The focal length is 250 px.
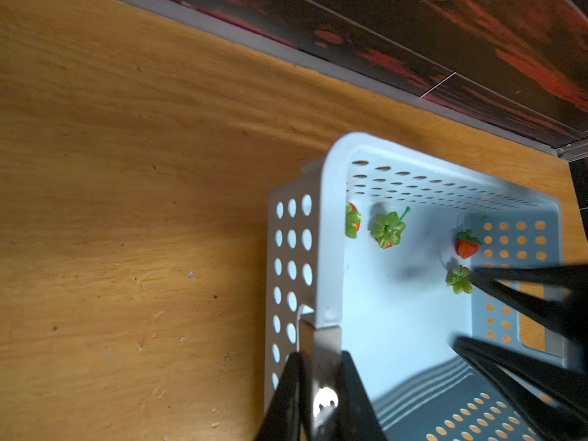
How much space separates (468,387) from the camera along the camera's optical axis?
25.5cm

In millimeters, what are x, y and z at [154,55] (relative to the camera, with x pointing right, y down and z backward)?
(-113, -126, -210)

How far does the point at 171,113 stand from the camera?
207mm

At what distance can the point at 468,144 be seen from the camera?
385mm

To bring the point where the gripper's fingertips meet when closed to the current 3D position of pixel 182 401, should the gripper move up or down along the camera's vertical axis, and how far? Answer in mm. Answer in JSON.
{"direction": "down", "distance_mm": 65}

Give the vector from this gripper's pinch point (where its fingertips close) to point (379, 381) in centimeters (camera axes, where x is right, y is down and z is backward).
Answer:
(7.4, 9.0, -13.1)

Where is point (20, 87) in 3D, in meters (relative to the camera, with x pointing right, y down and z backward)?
(-0.174, -0.080, -0.172)

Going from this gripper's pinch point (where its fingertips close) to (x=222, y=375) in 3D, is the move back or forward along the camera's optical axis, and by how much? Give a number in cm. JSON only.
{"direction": "forward", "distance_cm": 9.1}

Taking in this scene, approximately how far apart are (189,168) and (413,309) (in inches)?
9.90

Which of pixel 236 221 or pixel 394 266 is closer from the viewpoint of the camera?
pixel 236 221

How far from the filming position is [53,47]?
183 mm

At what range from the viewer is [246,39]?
24.9 cm

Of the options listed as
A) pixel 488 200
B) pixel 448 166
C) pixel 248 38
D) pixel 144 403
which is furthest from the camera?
pixel 248 38

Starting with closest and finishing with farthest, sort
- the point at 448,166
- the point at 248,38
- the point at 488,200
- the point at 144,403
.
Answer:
1. the point at 448,166
2. the point at 144,403
3. the point at 488,200
4. the point at 248,38

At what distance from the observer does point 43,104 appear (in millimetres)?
175

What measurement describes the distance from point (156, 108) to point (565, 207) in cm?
78.7

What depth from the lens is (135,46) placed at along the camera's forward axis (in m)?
0.205

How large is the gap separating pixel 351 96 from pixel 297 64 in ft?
0.239

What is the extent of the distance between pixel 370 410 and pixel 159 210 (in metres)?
0.182

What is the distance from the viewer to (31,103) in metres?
0.173

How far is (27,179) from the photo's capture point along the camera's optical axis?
6.48 inches

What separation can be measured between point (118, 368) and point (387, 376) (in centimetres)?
21.8

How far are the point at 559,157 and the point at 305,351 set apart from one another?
2.878 feet

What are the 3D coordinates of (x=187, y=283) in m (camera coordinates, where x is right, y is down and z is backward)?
(-0.077, 0.044, -0.188)

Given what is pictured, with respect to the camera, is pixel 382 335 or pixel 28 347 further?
pixel 382 335

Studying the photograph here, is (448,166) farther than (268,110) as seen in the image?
No

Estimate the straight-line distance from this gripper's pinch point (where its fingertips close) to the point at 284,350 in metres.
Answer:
0.047
